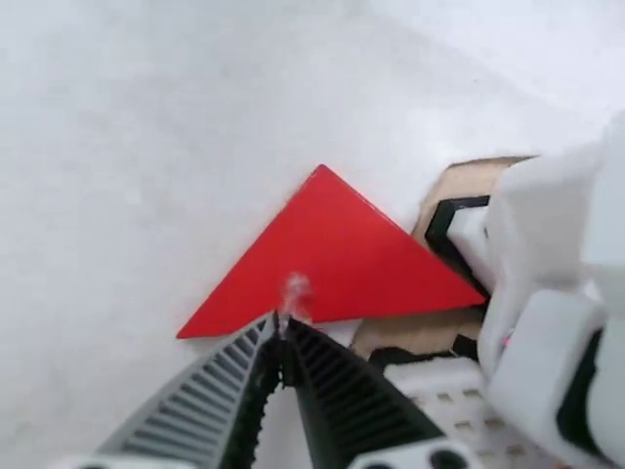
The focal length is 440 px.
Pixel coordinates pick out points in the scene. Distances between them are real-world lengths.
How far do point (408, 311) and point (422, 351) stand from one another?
0.057 ft

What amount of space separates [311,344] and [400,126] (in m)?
0.068

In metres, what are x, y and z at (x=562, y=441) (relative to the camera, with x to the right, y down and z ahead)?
(0.049, 0.040, 0.084)

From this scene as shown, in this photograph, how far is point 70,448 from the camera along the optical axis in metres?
0.135

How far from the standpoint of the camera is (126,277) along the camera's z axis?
13.0cm

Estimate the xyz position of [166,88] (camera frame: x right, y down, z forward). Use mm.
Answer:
(-38, -39, 124)

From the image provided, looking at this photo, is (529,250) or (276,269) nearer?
(529,250)

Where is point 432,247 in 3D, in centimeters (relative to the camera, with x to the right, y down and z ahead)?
(4.0, 0.6, 13.8)

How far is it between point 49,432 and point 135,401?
2.8 cm

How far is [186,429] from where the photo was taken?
0.086 metres

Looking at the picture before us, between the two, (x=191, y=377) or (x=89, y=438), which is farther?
(x=89, y=438)

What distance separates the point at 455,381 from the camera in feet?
0.397

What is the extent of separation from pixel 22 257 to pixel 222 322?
0.060 meters

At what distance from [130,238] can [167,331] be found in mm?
29

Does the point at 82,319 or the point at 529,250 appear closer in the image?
the point at 529,250

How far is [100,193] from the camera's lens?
0.127 metres

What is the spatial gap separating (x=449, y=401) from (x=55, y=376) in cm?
11.3

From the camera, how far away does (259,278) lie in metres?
0.131

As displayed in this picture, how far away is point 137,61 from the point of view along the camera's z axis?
12.3cm

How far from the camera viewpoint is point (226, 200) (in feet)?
0.427

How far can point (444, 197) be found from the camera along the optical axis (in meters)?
0.136
